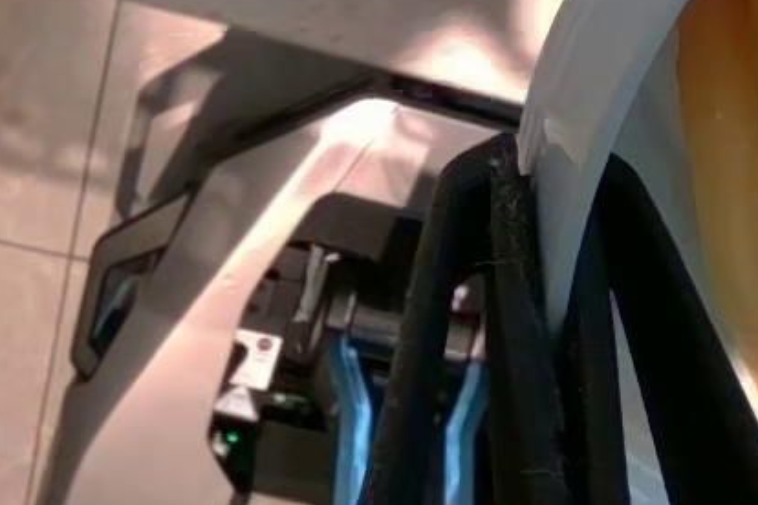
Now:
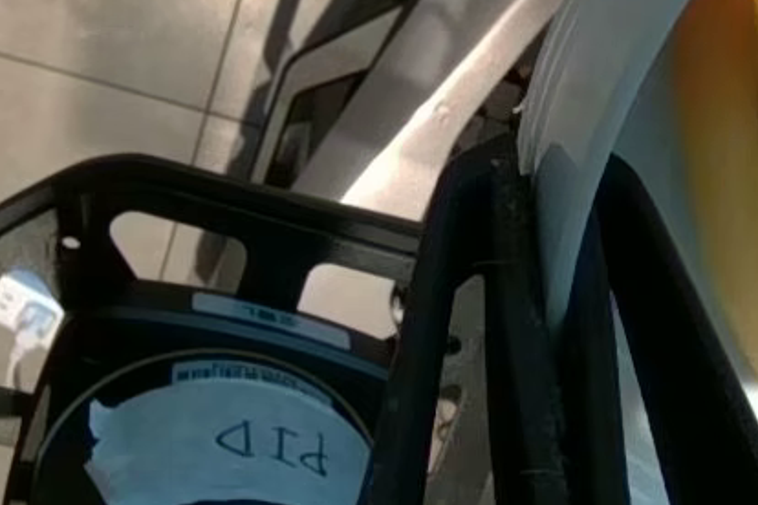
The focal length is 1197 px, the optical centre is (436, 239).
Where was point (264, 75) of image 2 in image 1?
[117, 224]
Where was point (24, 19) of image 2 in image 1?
out of view
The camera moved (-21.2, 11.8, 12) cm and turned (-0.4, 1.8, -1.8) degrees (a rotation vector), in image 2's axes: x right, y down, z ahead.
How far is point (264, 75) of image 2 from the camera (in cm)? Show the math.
Same point in image 1: (117, 224)
Lens distortion: small
With the camera's turn undone = (117, 224) rotated by (0.4, -1.8, 1.8) degrees = (77, 205)
Disparity in x = 77 - 264 = -187 px
Pixels from centre = 77 - 436 = -359 px
Depth = (focal length * move right - pixels from centre * move ahead) / disparity = (1197 * (-21.2) - (-359) * 12) / (-187) = (-25376.4 - (-4308)) / (-187) = -21068.4 / (-187) = 112.7 cm
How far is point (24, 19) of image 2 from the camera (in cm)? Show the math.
Same point in image 1: out of view, so can't triangulate
Depth by eye ≈ 107.9 cm
